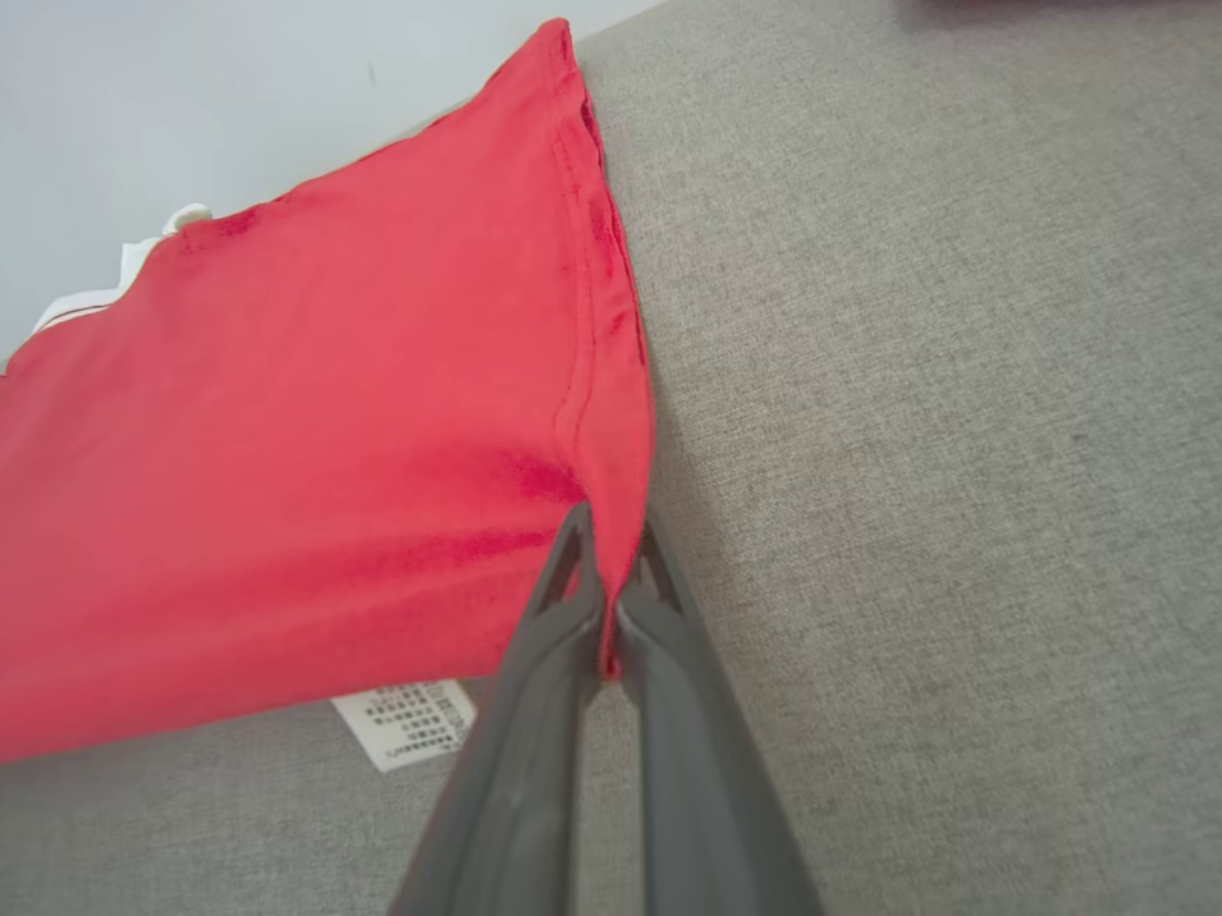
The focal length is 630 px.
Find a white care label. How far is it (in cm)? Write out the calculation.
Pixel: (407, 719)
Edge pixels: (399, 686), (414, 761)
Size in pixels = √((414 - 399)² + (761 - 686)²) = 76 px
Physical size ≈ 1.9 cm
Distance = focal length · physical size / size in pixels = 630 · 1.9 / 76 = 15.8 cm
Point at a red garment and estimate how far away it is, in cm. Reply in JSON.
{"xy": [270, 463], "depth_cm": 20.7}
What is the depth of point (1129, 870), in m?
0.101
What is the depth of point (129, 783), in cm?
17.7
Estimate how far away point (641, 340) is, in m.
0.180
